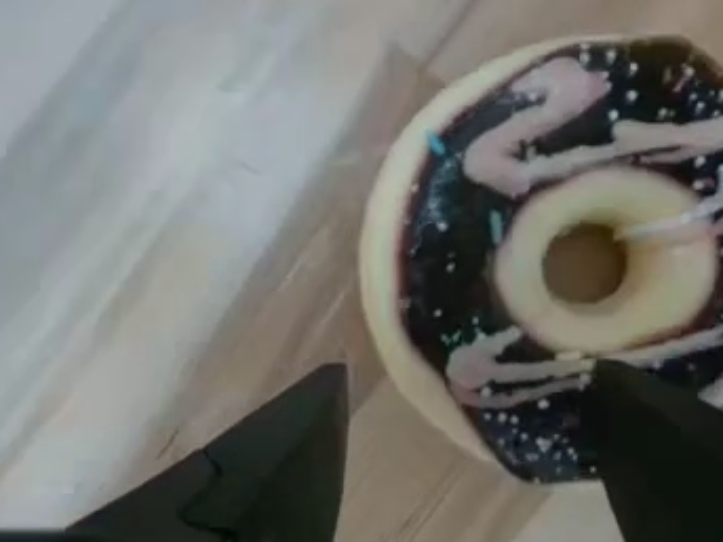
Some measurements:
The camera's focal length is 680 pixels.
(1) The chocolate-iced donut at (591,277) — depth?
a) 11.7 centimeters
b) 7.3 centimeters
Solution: a)
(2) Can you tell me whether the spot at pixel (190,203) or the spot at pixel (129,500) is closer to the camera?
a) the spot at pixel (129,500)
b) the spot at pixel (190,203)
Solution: a)
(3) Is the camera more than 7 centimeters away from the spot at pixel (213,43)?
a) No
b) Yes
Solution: b)
